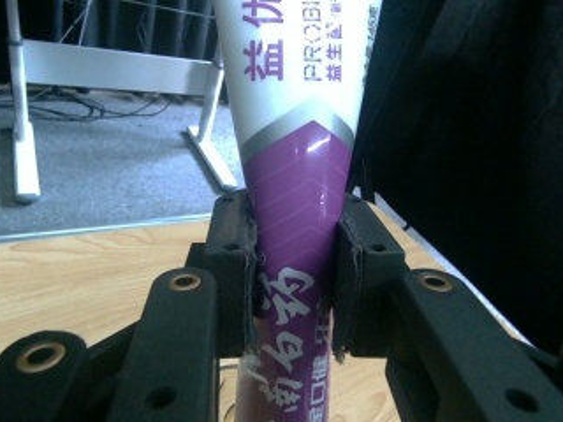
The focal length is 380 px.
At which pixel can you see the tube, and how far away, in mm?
(299,159), 76 mm

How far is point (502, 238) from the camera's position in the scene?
1.255 m

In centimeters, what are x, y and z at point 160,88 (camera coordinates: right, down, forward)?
(-50.8, -51.4, 156.9)

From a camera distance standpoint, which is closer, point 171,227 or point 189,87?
point 171,227

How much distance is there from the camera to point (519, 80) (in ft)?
3.911

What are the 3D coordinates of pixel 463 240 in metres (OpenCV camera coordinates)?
(0.624, 0.100, 1.365)

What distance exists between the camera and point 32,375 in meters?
0.050

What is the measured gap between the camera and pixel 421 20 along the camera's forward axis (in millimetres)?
1263

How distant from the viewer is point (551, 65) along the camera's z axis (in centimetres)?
112.4

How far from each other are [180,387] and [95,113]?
2.015 m

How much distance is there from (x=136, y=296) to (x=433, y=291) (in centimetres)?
31.2

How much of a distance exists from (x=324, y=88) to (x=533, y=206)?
4.342 ft

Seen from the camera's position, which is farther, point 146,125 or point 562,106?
point 146,125

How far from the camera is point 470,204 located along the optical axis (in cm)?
133.6

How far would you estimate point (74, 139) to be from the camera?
5.096ft

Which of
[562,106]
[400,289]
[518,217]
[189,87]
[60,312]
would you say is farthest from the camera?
[189,87]

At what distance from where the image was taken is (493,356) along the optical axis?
56mm

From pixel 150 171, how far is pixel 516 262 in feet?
4.402
